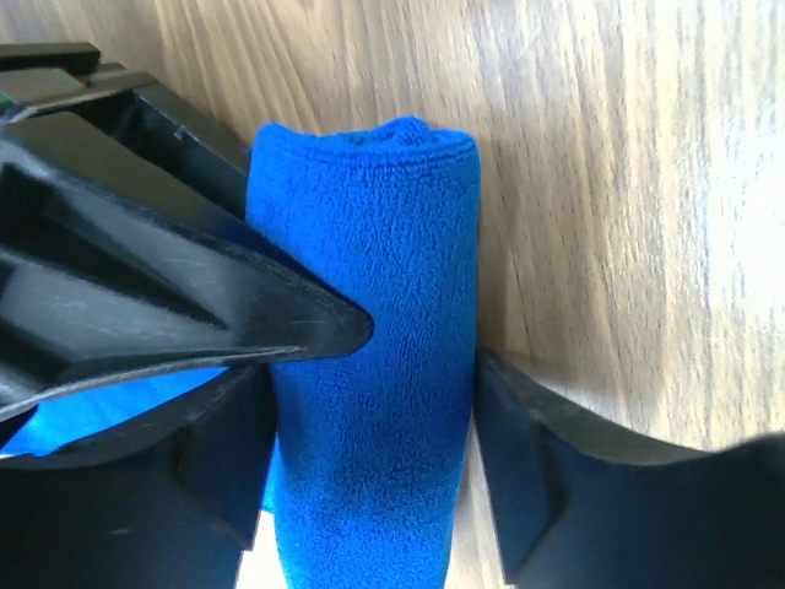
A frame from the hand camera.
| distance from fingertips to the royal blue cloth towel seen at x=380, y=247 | 5.4 cm |
